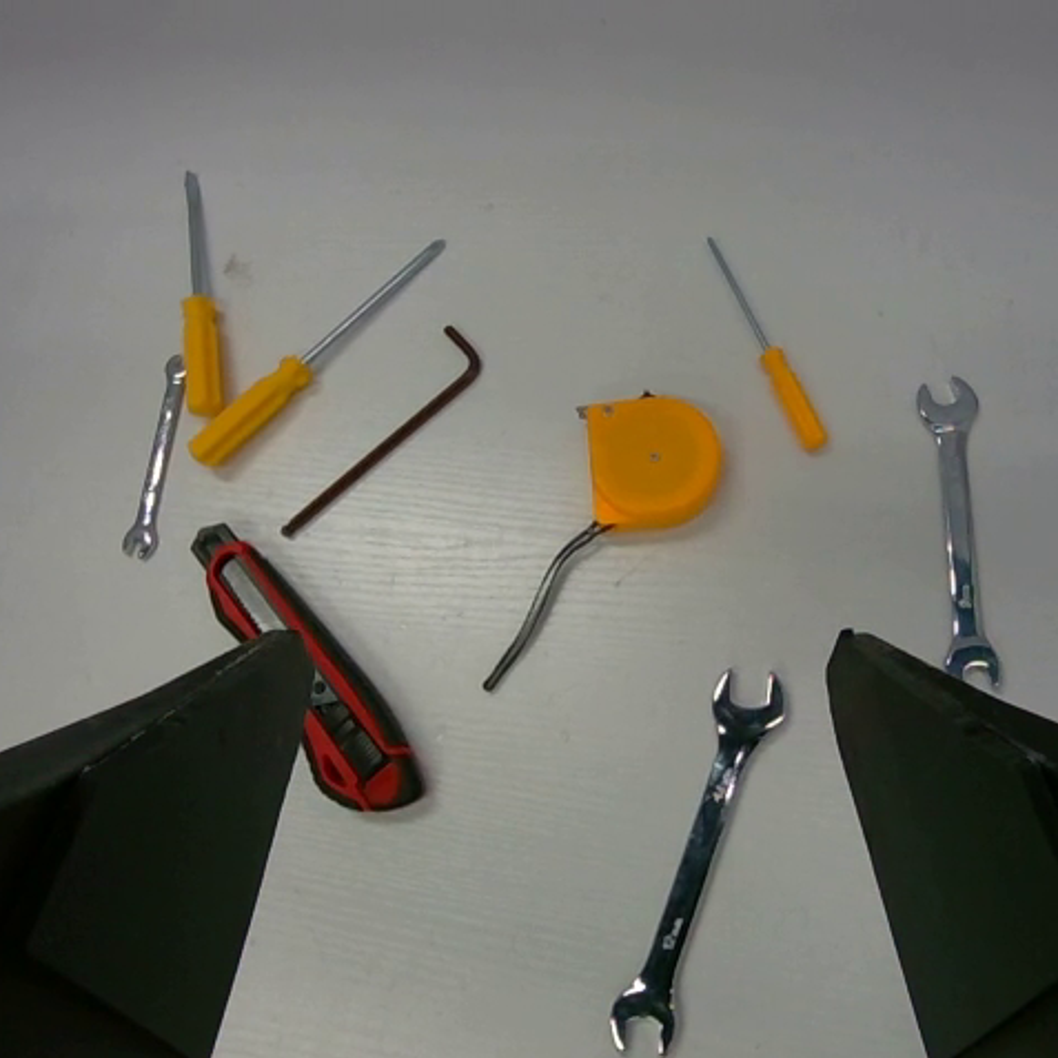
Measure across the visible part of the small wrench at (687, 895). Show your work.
Real size ≈ 11.9 cm
Edge pixels: (648, 1017), (748, 709)
Size in the image = √((748 − 648)² + (1017 − 709)²) = 324 px
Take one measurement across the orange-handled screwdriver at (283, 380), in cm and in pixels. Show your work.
Real size ≈ 16.2 cm
Edge pixels: (197, 459), (438, 240)
Size in the image = √((438 − 197)² + (459 − 240)²) = 326 px
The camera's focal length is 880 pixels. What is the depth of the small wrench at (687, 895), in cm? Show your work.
Depth = focal length × real size / size in the image = 880 × 11.9 / 324 = 32.3 cm
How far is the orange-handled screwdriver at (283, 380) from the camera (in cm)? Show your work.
Depth = focal length × real size / size in the image = 880 × 16.2 / 326 = 43.7 cm
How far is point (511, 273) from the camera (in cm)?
43.3
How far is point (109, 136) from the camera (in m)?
0.511
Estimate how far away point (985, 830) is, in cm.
9.1
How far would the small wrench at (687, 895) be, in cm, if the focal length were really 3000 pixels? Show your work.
Depth = focal length × real size / size in the image = 3000 × 11.9 / 324 = 110.2 cm
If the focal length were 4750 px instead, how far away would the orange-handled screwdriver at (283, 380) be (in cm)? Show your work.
Depth = focal length × real size / size in the image = 4750 × 16.2 / 326 = 236.0 cm
